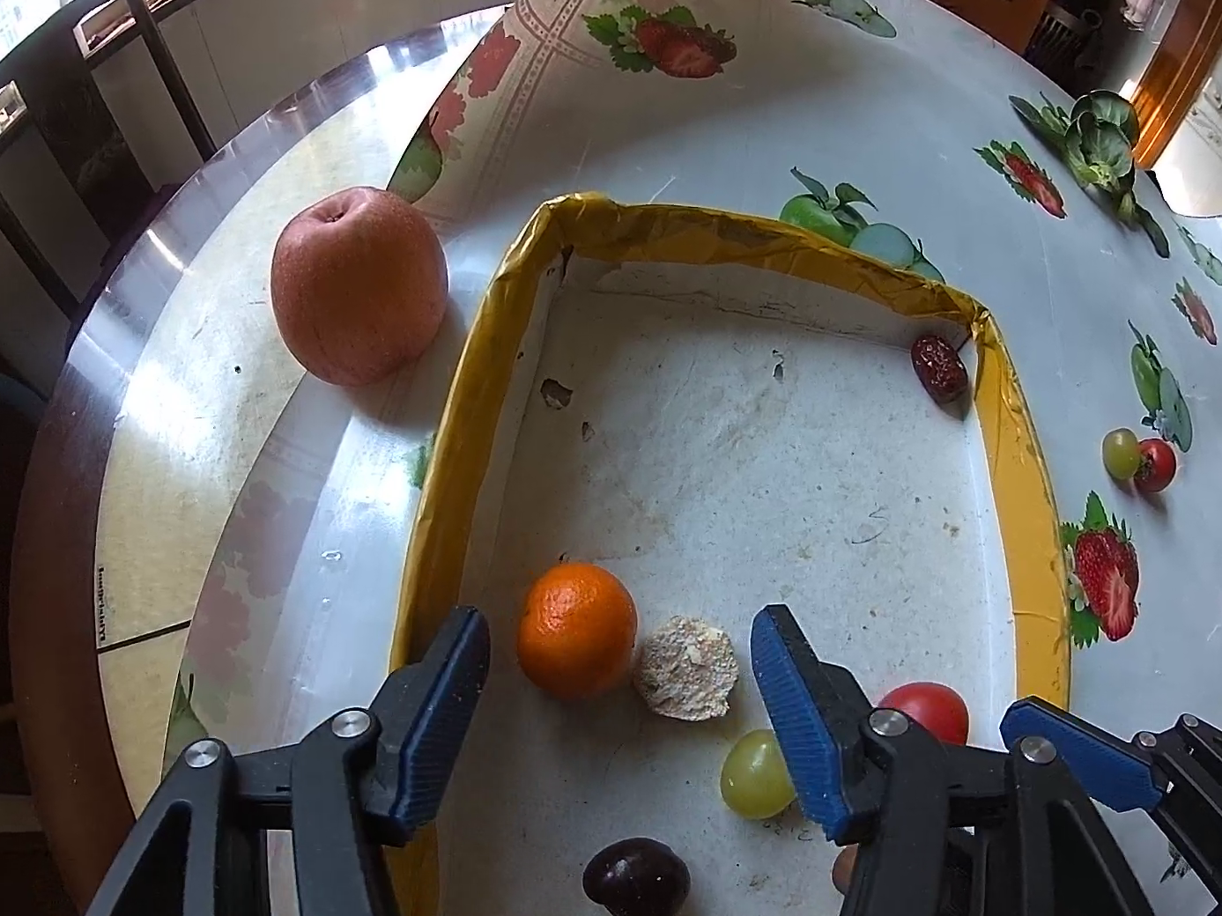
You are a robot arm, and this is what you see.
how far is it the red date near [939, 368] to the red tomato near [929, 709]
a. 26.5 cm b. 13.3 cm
b

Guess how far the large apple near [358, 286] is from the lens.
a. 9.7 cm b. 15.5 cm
b

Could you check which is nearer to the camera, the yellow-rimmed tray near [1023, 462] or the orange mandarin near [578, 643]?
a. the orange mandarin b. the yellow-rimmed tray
a

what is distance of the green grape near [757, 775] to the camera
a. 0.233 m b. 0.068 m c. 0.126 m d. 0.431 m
c

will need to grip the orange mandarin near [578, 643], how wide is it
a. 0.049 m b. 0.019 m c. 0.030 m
c

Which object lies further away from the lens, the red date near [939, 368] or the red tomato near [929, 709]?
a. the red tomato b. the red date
b

